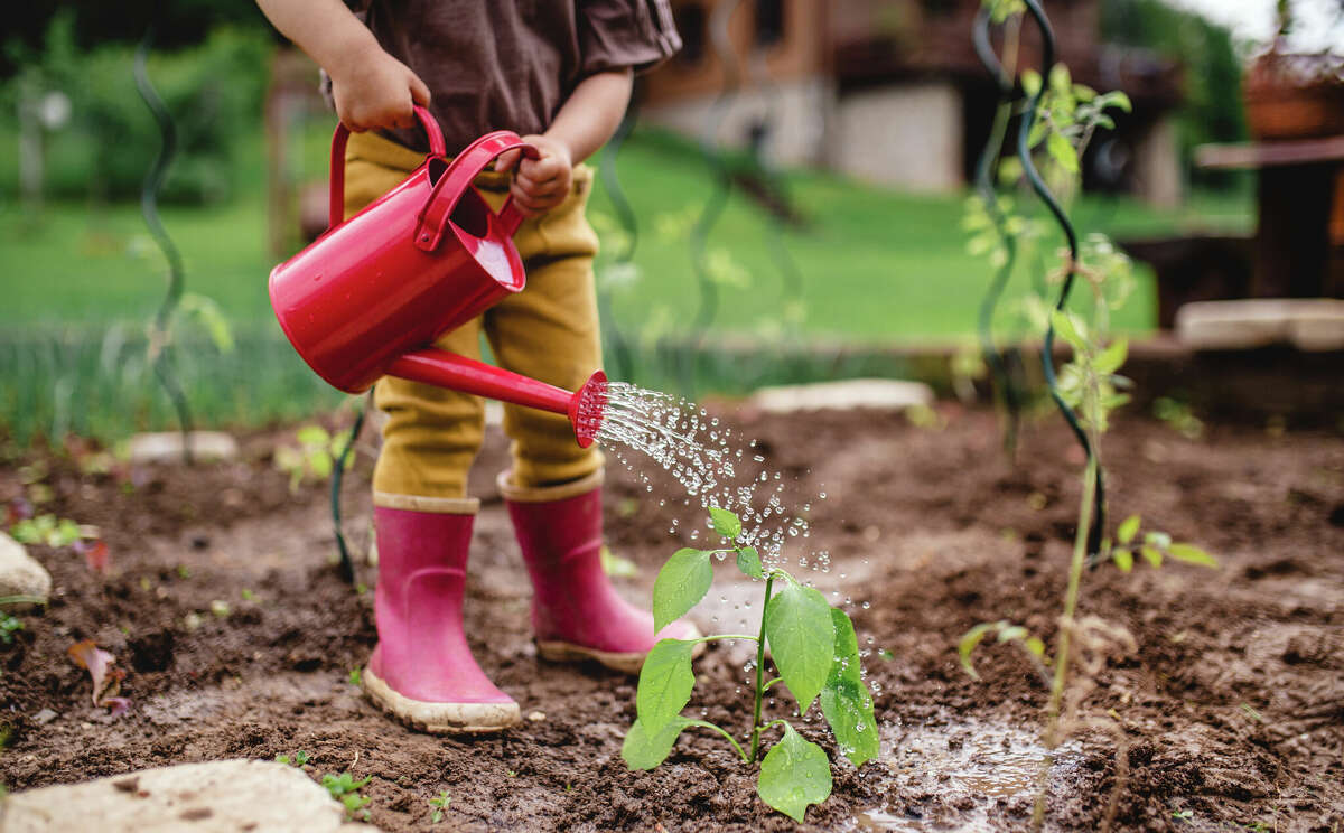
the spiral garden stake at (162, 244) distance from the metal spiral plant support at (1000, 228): 1.16 m.
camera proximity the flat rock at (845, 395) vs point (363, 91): Point (363, 91).
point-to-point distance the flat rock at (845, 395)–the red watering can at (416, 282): 1.42 m.
